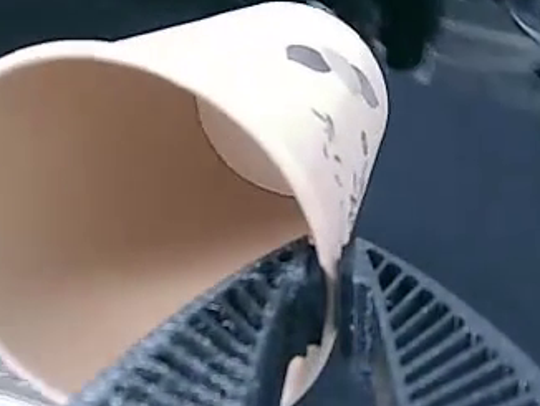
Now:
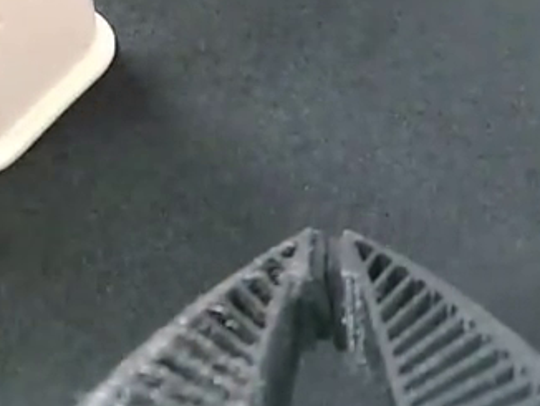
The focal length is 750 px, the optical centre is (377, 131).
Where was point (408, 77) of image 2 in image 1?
hidden
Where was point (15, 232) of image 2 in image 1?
out of view
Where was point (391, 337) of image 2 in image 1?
on the gripper
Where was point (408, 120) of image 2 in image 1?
out of view
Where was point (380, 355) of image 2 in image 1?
on the gripper
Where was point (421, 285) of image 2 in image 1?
on the gripper
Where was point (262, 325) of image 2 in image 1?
on the gripper
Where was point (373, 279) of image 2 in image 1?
on the gripper
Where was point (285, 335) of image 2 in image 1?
on the gripper
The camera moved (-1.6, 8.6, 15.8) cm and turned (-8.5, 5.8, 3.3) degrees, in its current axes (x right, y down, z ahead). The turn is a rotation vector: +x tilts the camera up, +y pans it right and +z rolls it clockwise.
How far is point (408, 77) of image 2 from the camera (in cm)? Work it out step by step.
Match in image 1: hidden, so can't triangulate
Depth by eye ≈ 24.2 cm
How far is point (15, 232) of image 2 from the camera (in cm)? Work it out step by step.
Match in image 1: out of view, so can't triangulate
Depth by eye ≈ 19.6 cm
